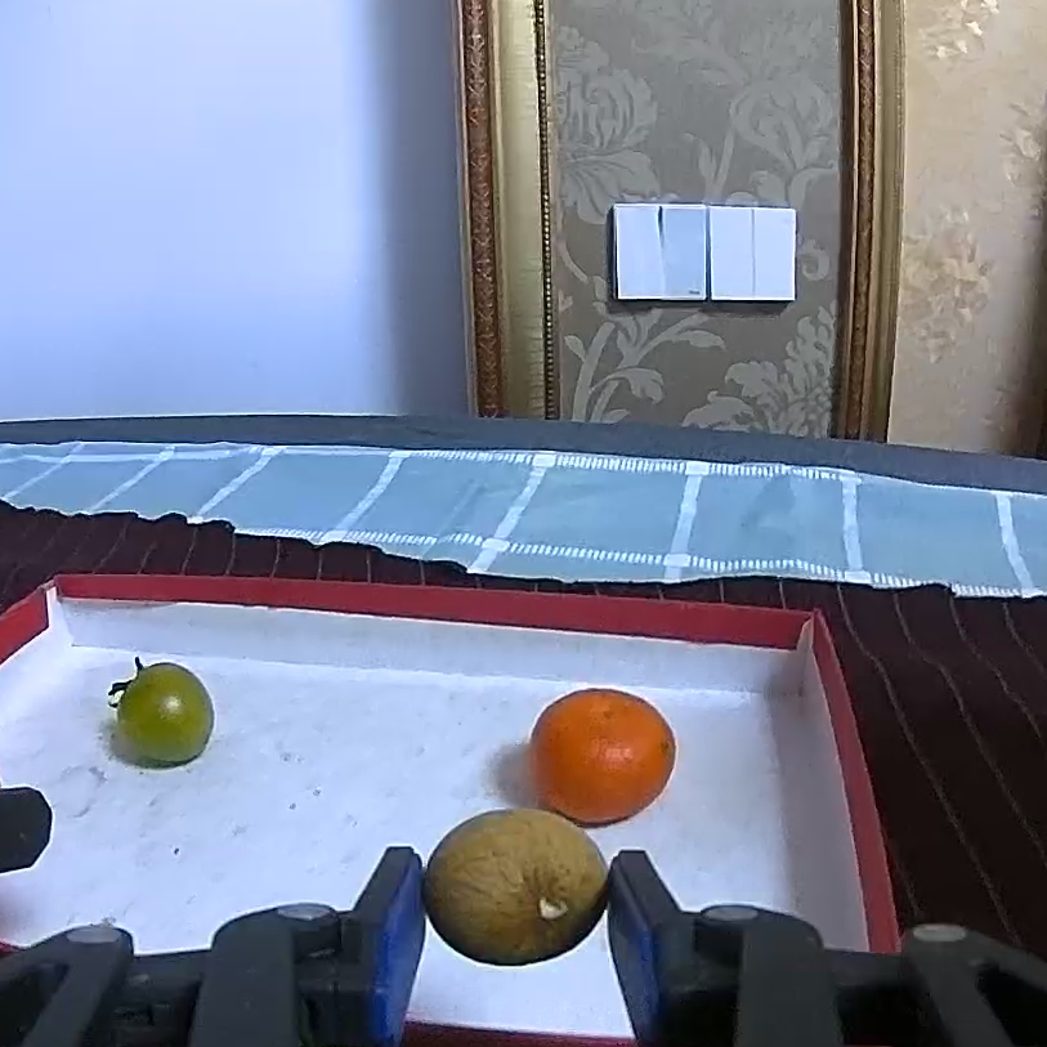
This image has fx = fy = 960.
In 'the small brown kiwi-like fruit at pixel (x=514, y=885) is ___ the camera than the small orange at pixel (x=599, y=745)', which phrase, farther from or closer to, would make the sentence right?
closer to

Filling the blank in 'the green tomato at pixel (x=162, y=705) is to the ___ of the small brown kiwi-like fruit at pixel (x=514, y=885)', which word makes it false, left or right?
right

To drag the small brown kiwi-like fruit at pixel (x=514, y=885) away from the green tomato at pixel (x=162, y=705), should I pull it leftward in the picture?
no

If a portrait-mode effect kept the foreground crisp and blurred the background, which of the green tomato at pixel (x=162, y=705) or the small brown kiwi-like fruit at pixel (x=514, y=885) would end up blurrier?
the green tomato

